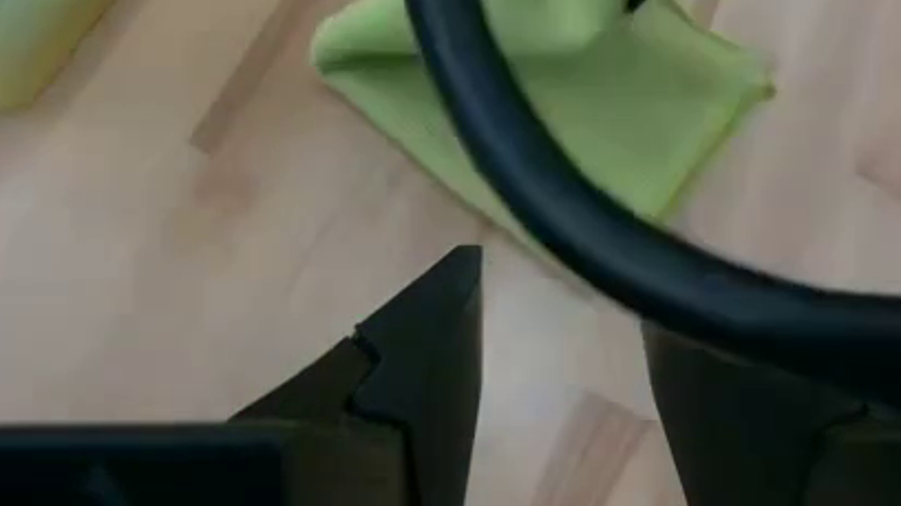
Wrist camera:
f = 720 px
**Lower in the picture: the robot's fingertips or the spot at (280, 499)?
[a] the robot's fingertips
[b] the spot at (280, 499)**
b

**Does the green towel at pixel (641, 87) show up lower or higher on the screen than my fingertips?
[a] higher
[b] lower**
a

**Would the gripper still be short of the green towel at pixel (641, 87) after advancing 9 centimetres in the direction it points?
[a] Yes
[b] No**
a

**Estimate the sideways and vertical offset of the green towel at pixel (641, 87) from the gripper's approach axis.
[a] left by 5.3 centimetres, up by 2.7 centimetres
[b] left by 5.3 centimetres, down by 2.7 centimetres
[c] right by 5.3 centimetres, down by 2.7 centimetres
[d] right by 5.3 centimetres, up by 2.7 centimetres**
c

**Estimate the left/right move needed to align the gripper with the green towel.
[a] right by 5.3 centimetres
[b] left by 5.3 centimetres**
a

